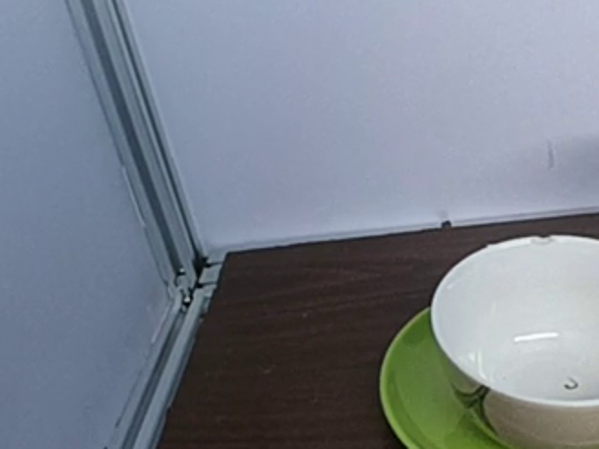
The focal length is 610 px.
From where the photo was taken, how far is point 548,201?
476 mm

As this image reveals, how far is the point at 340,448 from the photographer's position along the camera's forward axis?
0.293m

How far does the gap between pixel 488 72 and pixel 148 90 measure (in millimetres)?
260

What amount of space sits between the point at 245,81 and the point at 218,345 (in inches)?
7.90

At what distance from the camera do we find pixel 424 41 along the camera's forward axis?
1.420 feet

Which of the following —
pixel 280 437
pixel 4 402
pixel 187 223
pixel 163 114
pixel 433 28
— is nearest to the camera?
pixel 4 402

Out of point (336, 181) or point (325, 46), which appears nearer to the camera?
point (325, 46)

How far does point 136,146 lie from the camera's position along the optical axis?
0.463 meters

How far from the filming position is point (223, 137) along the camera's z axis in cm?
48.1

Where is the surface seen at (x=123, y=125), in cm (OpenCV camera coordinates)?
(-13.4, -7.8, 45.3)

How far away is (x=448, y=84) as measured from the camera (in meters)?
0.445

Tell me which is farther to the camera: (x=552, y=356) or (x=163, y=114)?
(x=163, y=114)

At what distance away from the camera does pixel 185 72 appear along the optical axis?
45.8 centimetres

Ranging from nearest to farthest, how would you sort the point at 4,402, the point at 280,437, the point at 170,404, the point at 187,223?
the point at 4,402 → the point at 280,437 → the point at 170,404 → the point at 187,223

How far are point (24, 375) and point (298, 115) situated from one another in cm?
27.7

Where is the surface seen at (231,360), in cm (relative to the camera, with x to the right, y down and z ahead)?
(-4.2, 8.4, 37.3)

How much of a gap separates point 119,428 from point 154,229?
185mm

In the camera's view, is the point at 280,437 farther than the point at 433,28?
No

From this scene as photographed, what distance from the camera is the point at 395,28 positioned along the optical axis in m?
0.431

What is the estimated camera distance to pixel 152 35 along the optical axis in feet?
1.468

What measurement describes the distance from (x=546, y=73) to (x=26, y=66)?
0.363 metres

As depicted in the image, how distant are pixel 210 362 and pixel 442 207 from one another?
230mm

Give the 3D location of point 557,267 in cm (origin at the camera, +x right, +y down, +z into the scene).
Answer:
(13.2, 2.0, 29.4)
